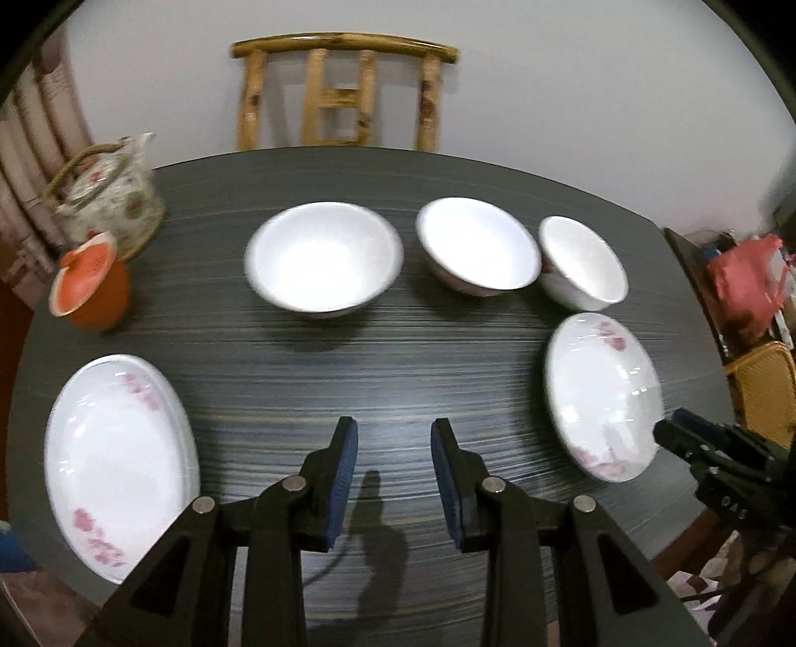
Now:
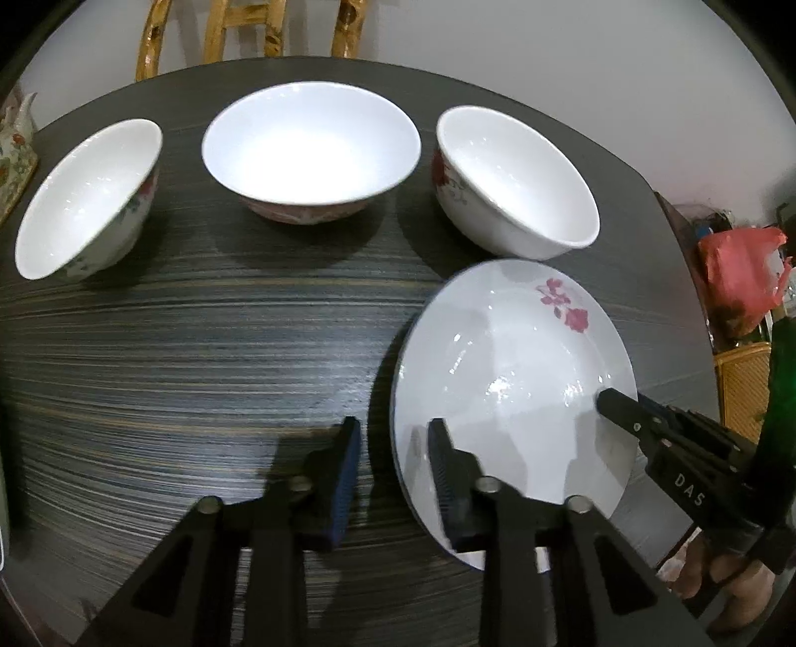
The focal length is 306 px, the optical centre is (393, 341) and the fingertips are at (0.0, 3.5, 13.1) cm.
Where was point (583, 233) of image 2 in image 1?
[618, 291]
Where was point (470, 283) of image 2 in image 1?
[562, 333]
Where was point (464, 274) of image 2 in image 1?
[559, 327]
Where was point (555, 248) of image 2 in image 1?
[605, 303]
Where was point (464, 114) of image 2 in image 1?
[553, 225]
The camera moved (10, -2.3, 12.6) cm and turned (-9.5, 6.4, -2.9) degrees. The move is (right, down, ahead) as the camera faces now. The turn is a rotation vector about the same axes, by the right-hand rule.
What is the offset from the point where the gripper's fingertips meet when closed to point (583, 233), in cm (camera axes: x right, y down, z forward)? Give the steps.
In image 1: (618, 291)
Lens distortion: too large to triangulate
Depth by eye ≈ 15.3 cm
Right of the camera ≈ 11.7 cm
Down from the camera ≈ -6.7 cm
From the fingertips = (right, down, depth) - fingertips = (11.7, -6.7, 15.3) - (0.0, 3.5, 13.1) = (11.7, -10.2, 2.2) cm
If I closed now, would that point be between the fingertips? no
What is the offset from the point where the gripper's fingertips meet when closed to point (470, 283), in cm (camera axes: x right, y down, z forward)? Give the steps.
In image 1: (562, 333)
Lens distortion: too large to triangulate
Depth by eye ≈ 14.9 cm
Right of the camera ≈ 3.9 cm
Down from the camera ≈ -2.9 cm
From the fingertips = (right, down, depth) - fingertips = (3.9, -2.9, 14.9) - (0.0, 3.5, 13.1) = (3.9, -6.4, 1.8) cm
If I closed now, would that point be between the fingertips? no
